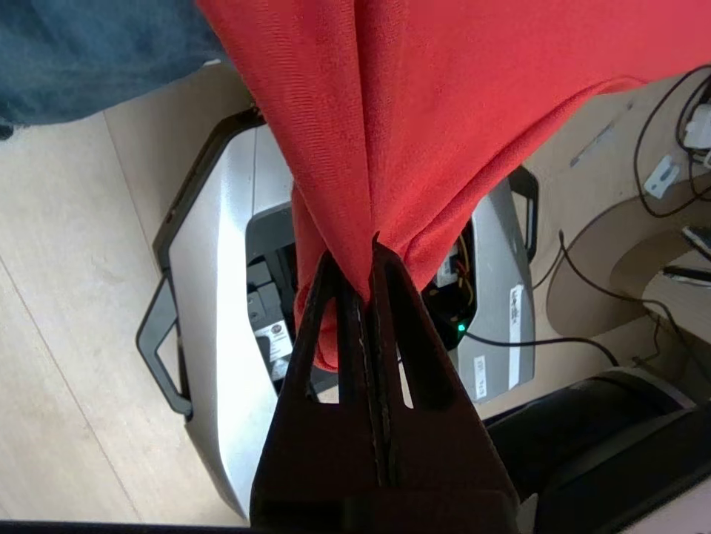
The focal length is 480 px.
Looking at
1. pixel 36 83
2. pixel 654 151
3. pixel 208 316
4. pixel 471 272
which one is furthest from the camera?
pixel 654 151

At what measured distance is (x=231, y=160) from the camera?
1.597 ft

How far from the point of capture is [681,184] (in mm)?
1198

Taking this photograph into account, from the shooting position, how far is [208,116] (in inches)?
27.06

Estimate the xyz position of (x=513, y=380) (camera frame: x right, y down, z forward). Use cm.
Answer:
(27.1, 19.6, 85.9)

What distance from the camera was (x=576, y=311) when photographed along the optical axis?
1256mm

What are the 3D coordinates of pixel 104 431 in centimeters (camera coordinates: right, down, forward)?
(-45.1, 29.4, 82.6)

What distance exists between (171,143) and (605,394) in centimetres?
61.0

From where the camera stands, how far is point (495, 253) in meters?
0.714

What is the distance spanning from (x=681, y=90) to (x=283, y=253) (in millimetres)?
962

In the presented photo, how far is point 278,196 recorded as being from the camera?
53.0 centimetres

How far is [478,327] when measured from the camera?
2.497 ft

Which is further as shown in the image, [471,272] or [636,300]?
[636,300]

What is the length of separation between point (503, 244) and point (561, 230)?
18.38 inches

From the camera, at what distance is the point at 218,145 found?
0.481m

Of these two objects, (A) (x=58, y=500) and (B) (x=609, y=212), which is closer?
(A) (x=58, y=500)

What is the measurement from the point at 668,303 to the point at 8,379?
132.6 centimetres

